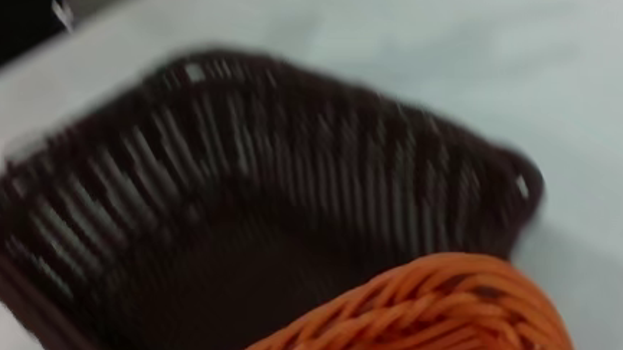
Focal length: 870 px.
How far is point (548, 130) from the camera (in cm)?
58.6
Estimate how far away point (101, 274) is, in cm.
55.6
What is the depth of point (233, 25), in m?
0.797
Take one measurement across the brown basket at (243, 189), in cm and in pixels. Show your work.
Actual size: about 24.2 cm
Edge pixels: (0, 298), (436, 118)
Size in the image = sqrt((436 - 0)^2 + (298 - 118)^2) = 472 px
